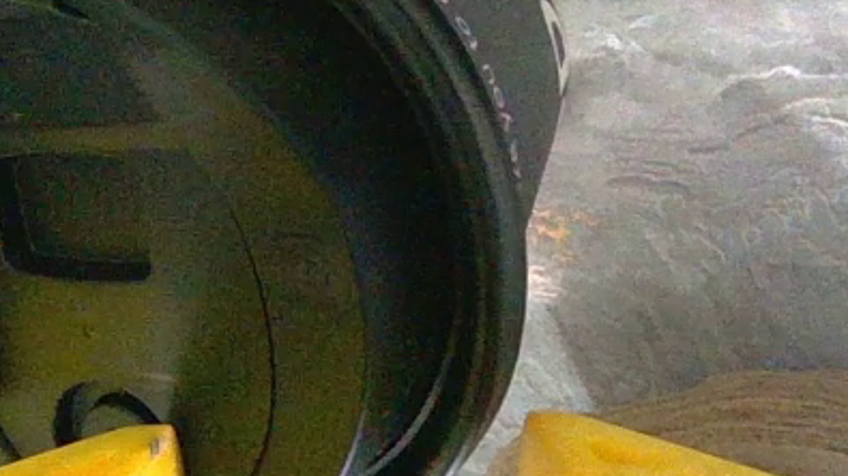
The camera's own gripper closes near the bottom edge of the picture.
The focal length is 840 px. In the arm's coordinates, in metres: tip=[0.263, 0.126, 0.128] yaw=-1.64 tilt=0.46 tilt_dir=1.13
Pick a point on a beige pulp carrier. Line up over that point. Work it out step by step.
Beige pulp carrier: at (812, 429)
Going straight down, the gripper lands at: (351, 457)
Offset right in the image: about 0.052 m
Offset up in the image: about -0.022 m, ignoring height (the point only appears above the landing spot because of the viewpoint)
Image right, in the arm's axes = (cos(yaw), sin(yaw)) = (cos(-1.64), sin(-1.64)) = (-0.069, -0.998)
Image up, in the arm's axes = (-sin(yaw), cos(yaw)) = (0.998, -0.069)
Move = offset right * image right + offset up * image up = 0.052 * (-0.069, -0.998) + (-0.022) * (0.998, -0.069) = (-0.026, -0.050) m
Goal = tip + move = (0.263, 0.126) + (-0.026, -0.050) = (0.237, 0.076) m
Length of the move = sqrt((-0.026)^2 + (-0.050)^2) = 0.056 m
Lined up already (within 0.02 m)? 0.056 >= 0.02, so no
